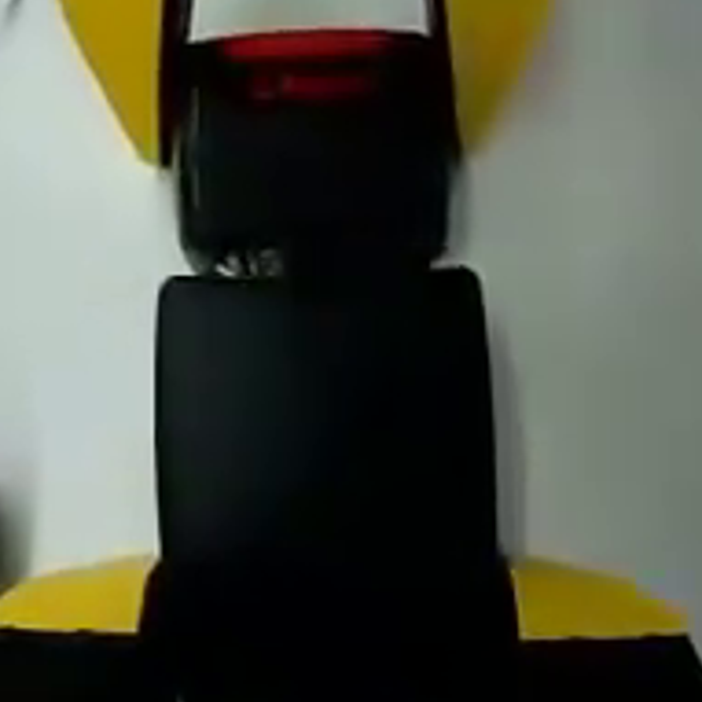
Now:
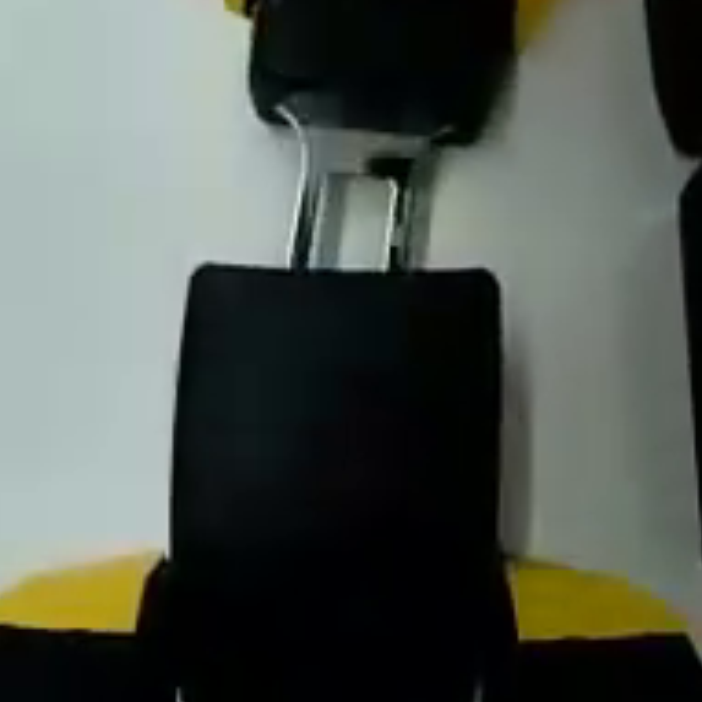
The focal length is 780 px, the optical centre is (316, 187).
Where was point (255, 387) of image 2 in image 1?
moved
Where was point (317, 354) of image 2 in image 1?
moved
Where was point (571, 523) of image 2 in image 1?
hidden
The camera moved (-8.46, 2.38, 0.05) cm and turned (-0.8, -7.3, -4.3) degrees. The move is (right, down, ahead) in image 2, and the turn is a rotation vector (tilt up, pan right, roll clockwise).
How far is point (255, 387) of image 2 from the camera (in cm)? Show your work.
Match in image 1: it moved, so can't triangulate
Depth by eye ≈ 11.4 cm
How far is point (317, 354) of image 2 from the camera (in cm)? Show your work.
Match in image 1: it moved, so can't triangulate
Depth by eye ≈ 11.6 cm
